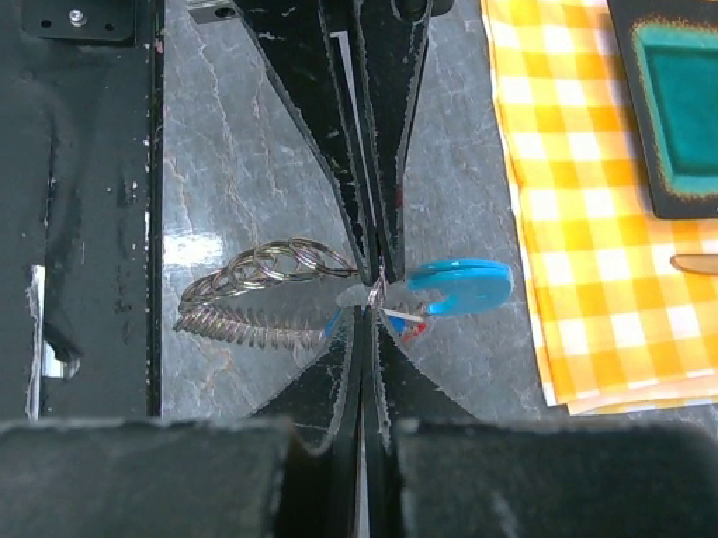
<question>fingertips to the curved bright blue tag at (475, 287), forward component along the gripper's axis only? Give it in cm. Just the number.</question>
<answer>3.1</answer>
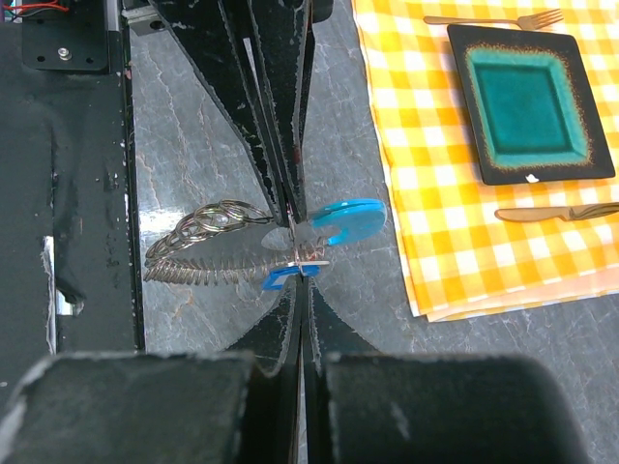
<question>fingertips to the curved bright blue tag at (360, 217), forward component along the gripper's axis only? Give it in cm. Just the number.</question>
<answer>3.6</answer>
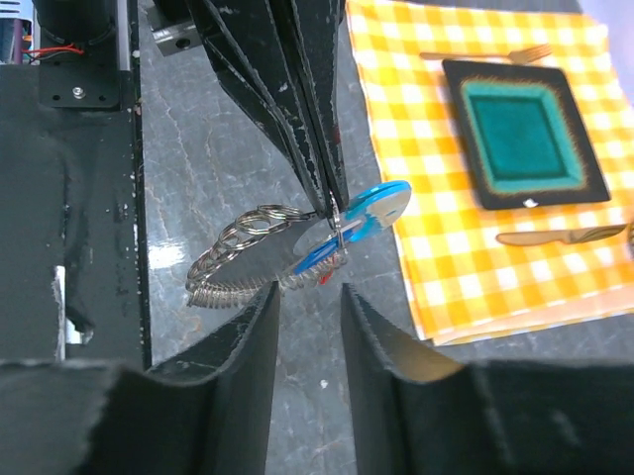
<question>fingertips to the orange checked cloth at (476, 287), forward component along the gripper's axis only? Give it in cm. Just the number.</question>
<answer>15.6</answer>
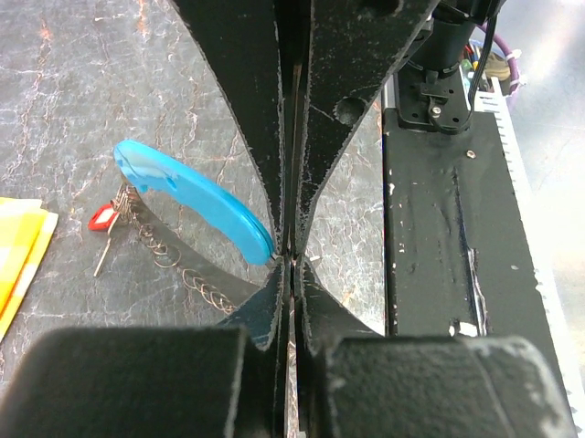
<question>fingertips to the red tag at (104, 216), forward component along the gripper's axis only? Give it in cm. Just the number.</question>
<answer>9.9</answer>
